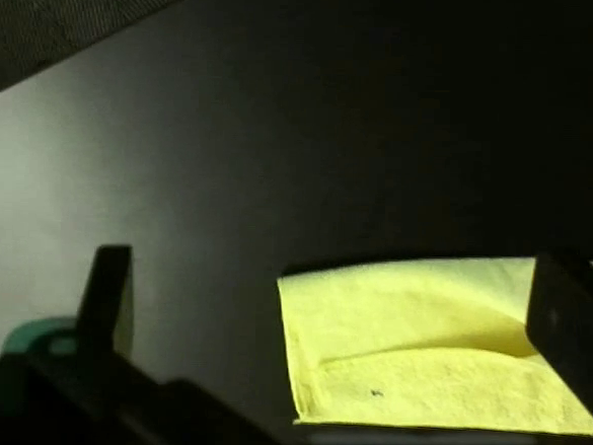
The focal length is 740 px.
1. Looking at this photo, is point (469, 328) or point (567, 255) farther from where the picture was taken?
Point (469, 328)
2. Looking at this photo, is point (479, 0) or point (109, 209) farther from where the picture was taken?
Point (109, 209)
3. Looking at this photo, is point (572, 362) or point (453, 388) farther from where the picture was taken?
Point (453, 388)
